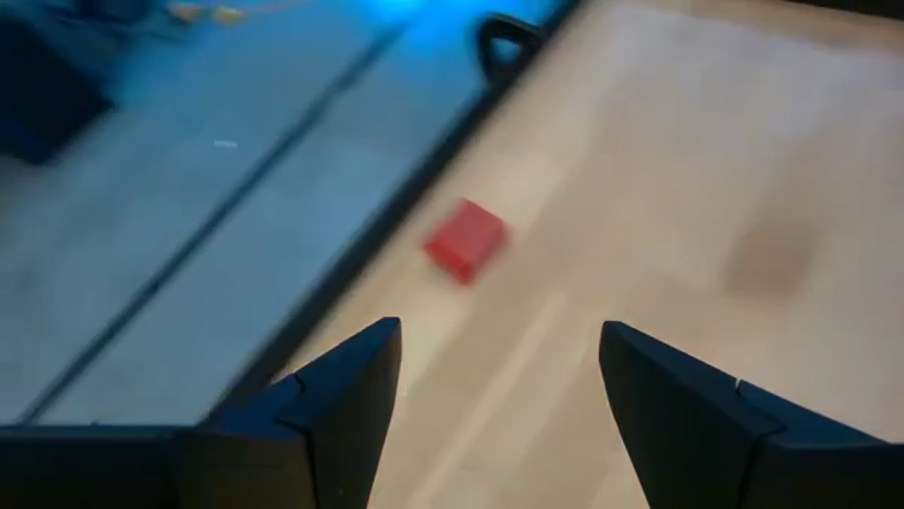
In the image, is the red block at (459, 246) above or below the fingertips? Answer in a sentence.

In the image, the red block at (459, 246) is above the fingertips.

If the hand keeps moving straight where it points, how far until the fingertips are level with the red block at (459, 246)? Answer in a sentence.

Along the gripper's pointing direction, the red block at (459, 246) lies ahead of the fingertips by 24.4 cm.

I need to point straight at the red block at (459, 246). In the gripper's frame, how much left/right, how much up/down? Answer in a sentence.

To line the gripper up with the red block at (459, 246) in its own frame, it should move 0.8 cm to the left and 5.8 cm down.

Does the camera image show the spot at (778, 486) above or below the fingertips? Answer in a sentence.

In the camera image, the spot at (778, 486) is below the fingertips.

